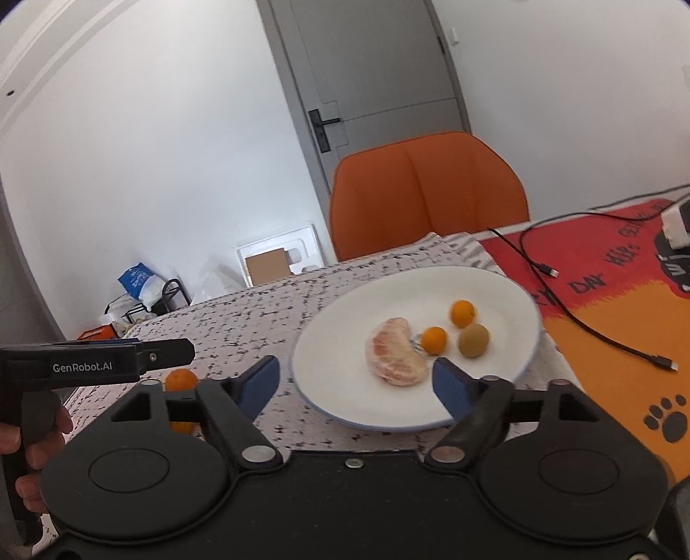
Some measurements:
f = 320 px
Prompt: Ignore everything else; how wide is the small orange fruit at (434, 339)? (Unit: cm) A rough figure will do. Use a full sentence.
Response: The width across the small orange fruit at (434, 339) works out to 2 centimeters.

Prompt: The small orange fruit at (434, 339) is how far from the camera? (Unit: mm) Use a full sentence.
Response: Relative to the camera, the small orange fruit at (434, 339) sits at a depth of 255 millimeters.

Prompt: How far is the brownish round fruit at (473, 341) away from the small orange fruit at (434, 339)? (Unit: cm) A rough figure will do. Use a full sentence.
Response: The small orange fruit at (434, 339) lies at a distance from the brownish round fruit at (473, 341) of about 3 centimeters.

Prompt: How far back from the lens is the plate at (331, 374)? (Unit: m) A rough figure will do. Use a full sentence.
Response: Measured from the camera, the plate at (331, 374) is 0.27 meters away.

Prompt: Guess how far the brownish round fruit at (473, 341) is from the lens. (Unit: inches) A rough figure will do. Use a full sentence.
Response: The brownish round fruit at (473, 341) lies at roughly 9 inches from the camera.

